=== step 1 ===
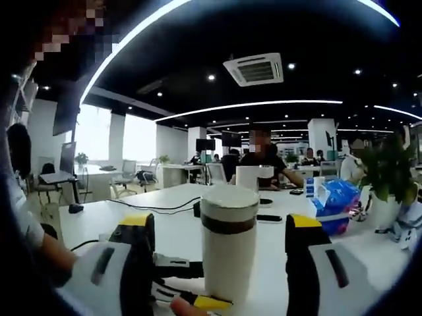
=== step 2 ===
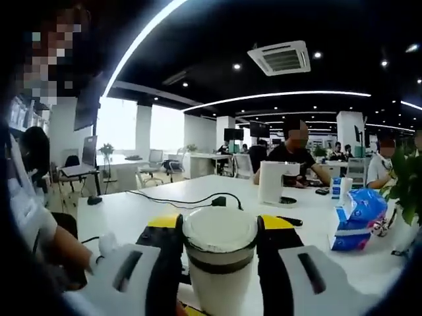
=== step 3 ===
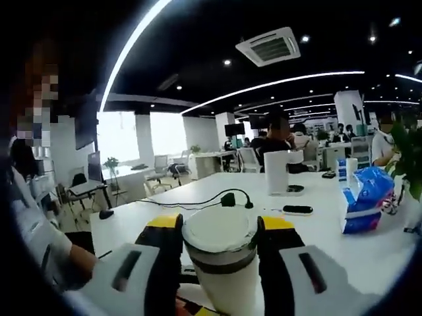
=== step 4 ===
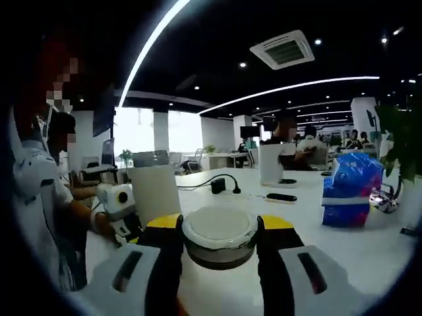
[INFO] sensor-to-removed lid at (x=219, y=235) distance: 0.08 metres.
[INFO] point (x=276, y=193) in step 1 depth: 0.93 metres.
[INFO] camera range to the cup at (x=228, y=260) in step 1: 0.11 metres.
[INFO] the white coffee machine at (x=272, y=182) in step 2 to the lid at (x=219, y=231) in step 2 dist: 0.61 metres.
